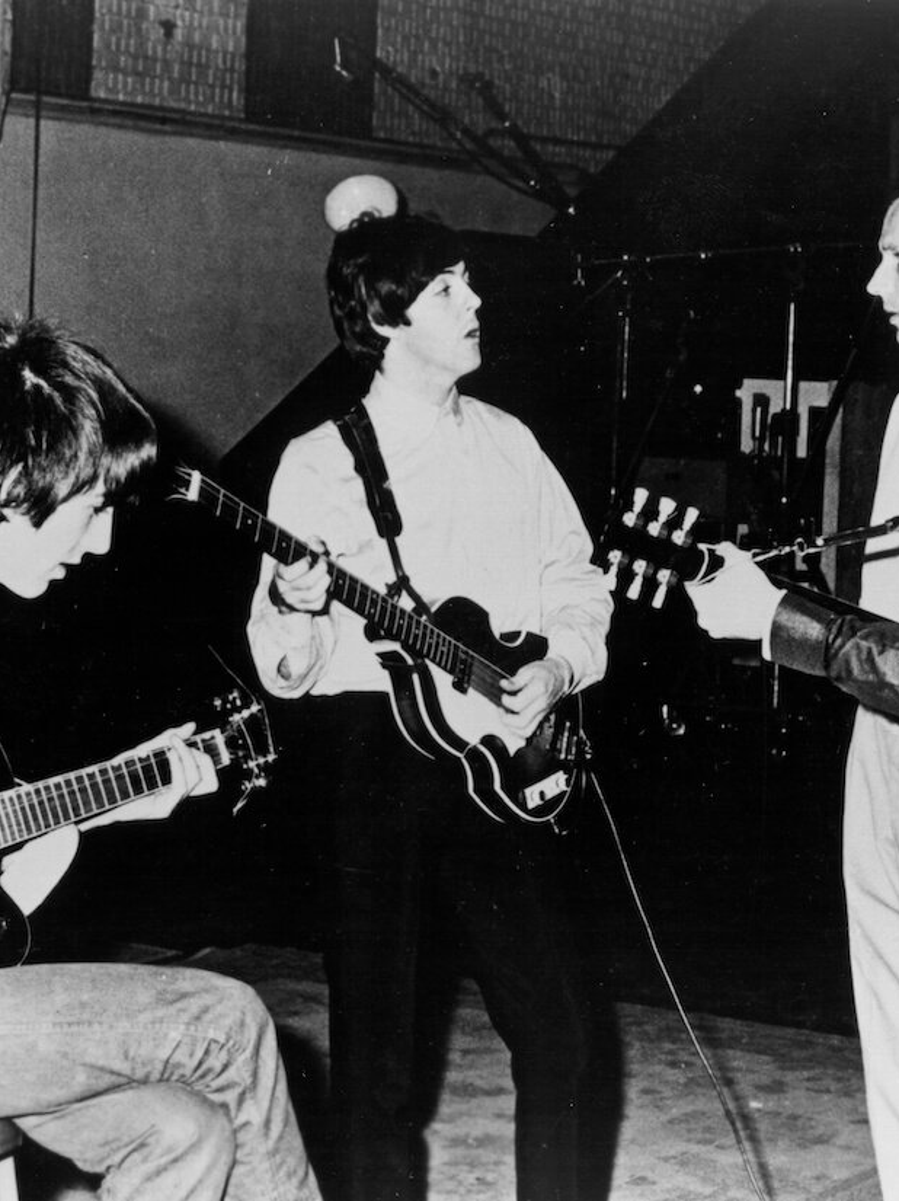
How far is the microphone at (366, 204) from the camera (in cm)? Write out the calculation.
Opposite edges: (323, 212), (398, 189)
Real size across the view ≈ 22.0 cm
Size in the image = √((398 - 323)² + (212 - 189)²) = 78 px
Focal length ≈ 1820 px
Depth = focal length · real size / size in the image = 1820 · 22.0 / 78 = 513.3 cm
